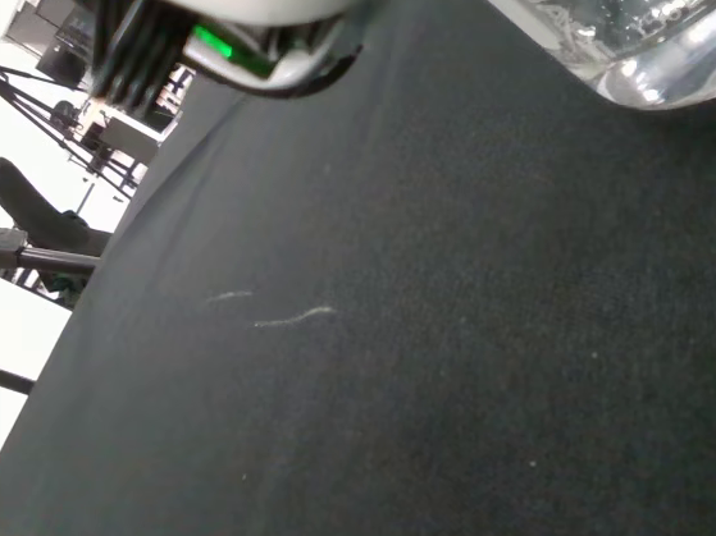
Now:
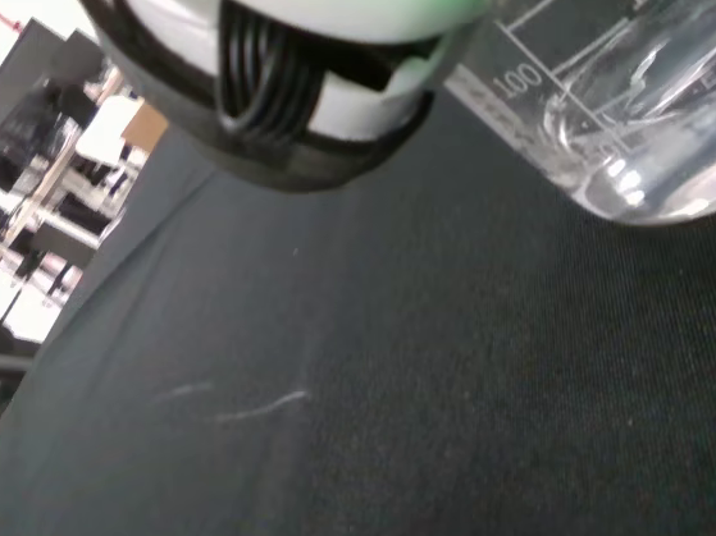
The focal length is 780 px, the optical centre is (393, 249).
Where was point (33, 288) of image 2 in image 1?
[105, 182]
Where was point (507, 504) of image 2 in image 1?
[487, 422]
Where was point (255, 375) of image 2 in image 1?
[287, 287]
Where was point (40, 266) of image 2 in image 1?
[110, 162]
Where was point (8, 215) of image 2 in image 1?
[76, 111]
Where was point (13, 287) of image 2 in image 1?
[86, 181]
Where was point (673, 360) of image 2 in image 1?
[639, 299]
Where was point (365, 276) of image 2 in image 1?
[387, 198]
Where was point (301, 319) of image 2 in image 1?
[329, 236]
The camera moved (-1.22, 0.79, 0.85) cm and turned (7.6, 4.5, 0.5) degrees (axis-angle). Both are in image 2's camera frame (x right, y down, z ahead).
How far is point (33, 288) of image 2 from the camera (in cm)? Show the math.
Match in image 1: (105, 182)
Lens distortion: small
Corrected for the turn = (105, 182) rotated by (-7.6, -4.5, -0.5) degrees = (34, 288)
Shift in x = 34 − 33 = 1 px, too small to triangulate
Depth by eye ≈ 415.8 cm
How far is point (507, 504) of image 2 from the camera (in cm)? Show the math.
Match in image 1: (487, 422)
Lens distortion: small
Corrected for the turn = (487, 422) rotated by (-7.6, -4.5, -0.5) degrees = (430, 532)
Shift in x = 430 − 507 = -77 px
Pixels from centre = 430 − 393 = 37 px
Depth = (focal length × move right − pixels from centre × move ahead) / shift = (780 × (-1.22) − 37 × 0.85) / (-77) = (-951.6 − 31.45) / (-77) = -983.05 / (-77) = 12.8 cm
